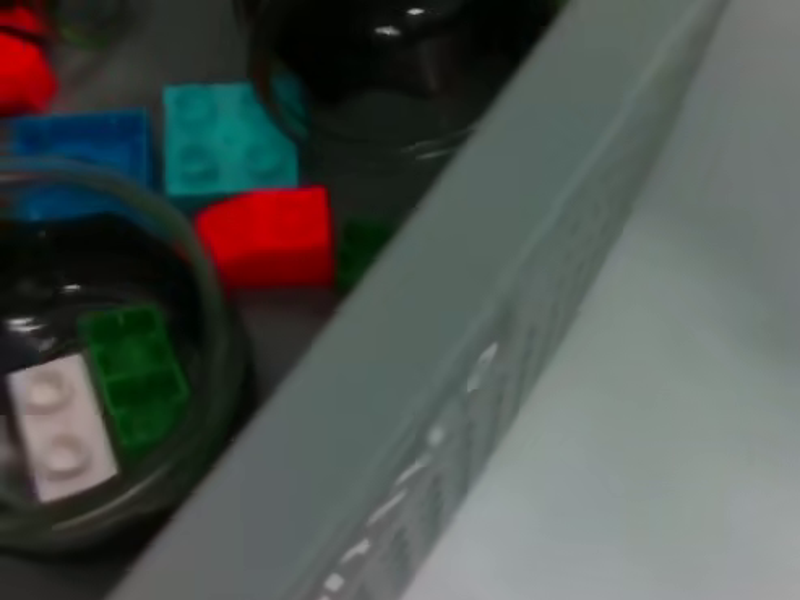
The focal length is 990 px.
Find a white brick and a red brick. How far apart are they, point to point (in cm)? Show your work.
White brick: pixel (57, 425), depth ~ 21.3 cm
Red brick: pixel (268, 235), depth ~ 23.4 cm
Offset in the image plane ~ 6.0 cm
Depth offset = 23.4 - 21.3 = 2.1 cm
Total distance = sqrt(offset in the image plane**2 + depth offset**2) = sqrt(6.0**2 + 2.1**2) = 6.4 cm
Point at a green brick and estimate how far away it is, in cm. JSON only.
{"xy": [135, 378], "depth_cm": 21.7}
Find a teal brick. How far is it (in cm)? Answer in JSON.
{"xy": [229, 145], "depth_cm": 25.1}
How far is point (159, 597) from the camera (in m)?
0.071
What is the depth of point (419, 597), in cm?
22.2
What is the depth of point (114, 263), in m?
0.223
